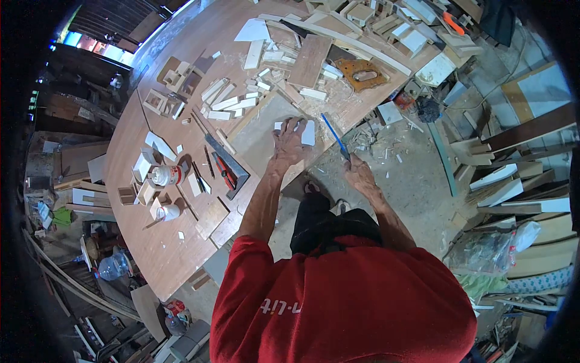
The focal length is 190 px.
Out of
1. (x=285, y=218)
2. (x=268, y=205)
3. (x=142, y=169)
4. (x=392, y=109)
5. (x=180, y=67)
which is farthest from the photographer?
(x=285, y=218)

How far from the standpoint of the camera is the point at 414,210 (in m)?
1.23

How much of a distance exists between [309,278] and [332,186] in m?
1.09

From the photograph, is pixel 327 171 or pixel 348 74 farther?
pixel 327 171

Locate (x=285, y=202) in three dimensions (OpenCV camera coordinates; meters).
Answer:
(-0.111, 0.106, 1.372)

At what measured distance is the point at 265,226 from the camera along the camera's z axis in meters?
0.40

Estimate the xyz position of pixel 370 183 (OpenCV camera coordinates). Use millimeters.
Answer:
(179, -10, 449)

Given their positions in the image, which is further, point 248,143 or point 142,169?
point 142,169

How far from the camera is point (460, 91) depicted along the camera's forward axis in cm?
91.8

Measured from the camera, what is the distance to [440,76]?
0.47 metres

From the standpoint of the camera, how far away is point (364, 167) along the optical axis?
46.3 centimetres

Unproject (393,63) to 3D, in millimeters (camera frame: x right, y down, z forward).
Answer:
(301, -398, 441)

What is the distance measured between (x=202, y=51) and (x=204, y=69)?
141mm

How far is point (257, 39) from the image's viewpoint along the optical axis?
0.57 metres

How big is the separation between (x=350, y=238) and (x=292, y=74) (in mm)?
529

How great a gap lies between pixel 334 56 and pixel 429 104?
1.10 metres

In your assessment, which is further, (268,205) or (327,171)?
(327,171)

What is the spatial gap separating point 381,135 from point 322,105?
84.5cm

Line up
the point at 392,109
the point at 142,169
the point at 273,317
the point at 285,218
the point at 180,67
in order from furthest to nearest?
the point at 285,218, the point at 392,109, the point at 142,169, the point at 180,67, the point at 273,317

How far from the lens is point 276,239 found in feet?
4.59

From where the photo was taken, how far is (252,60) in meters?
0.58

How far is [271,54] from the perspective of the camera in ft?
1.86

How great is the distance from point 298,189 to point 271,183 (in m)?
0.94
